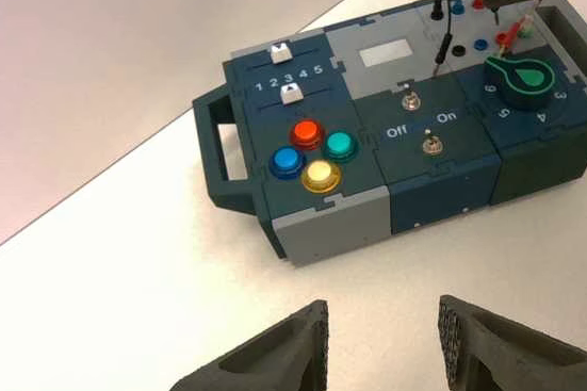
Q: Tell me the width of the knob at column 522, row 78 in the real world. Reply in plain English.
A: For the knob at column 522, row 78, the width is 0.058 m.
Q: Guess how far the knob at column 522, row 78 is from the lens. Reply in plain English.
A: The knob at column 522, row 78 has a depth from the camera of 0.396 m.
